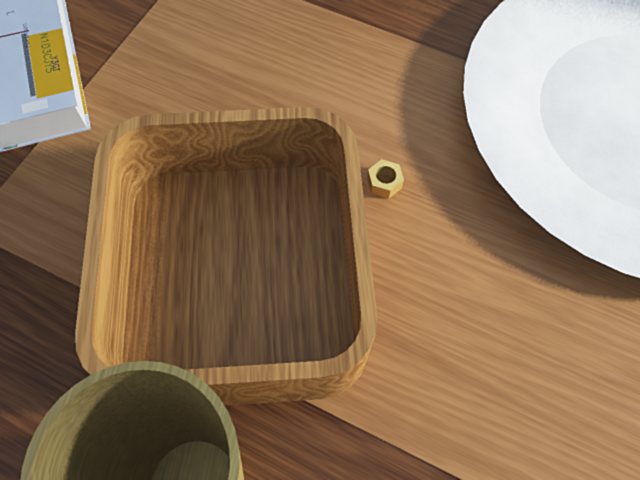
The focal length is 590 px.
what's the real distance the bin located at (230,253) to the nut located at (388,171)
4 inches.
How far away does the bin located at (230,253) sit from the point where this was shot?
13 inches.
In the actual world, the surface at (636,71) is how far from the surface at (373,332)?
11 inches.
Please report the distance between the lens and the surface at (263,143).
13 inches.
